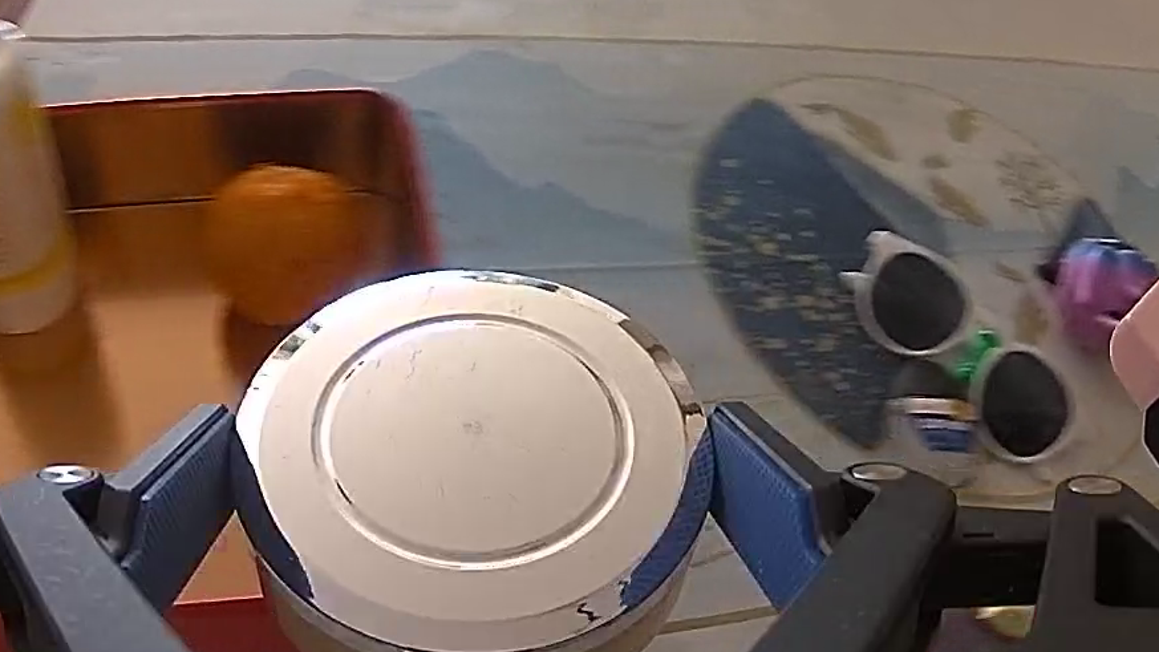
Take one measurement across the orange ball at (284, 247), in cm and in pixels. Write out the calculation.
Real size ≈ 5.6 cm
Endpoints: (206, 237), (373, 259)
Size in the image = sqrt((373 - 206)^2 + (259 - 237)^2) = 168 px
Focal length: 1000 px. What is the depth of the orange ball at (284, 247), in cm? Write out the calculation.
Distance = focal length * real size / size in the image = 1000 * 5.6 / 168 = 33.3 cm
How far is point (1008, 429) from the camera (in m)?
0.343
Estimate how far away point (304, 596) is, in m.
0.124
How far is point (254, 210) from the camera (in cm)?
31.6
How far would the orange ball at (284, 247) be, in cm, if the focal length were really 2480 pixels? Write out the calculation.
Distance = focal length * real size / size in the image = 2480 * 5.6 / 168 = 82.7 cm
